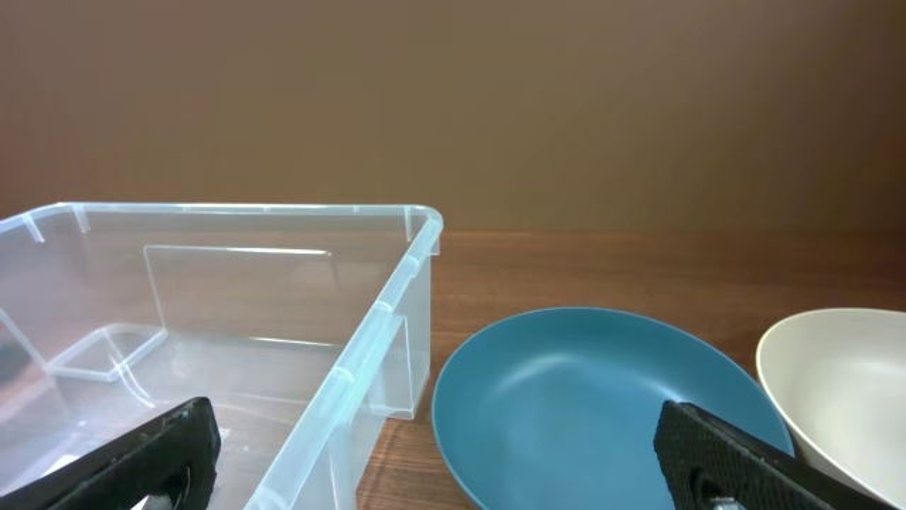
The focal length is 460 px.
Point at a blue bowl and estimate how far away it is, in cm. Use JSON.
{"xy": [558, 381], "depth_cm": 35.8}
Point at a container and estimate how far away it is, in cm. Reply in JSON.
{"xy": [247, 305], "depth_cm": 41.9}
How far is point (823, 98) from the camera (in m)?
0.51
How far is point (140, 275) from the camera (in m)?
0.43
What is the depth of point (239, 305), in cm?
42.1
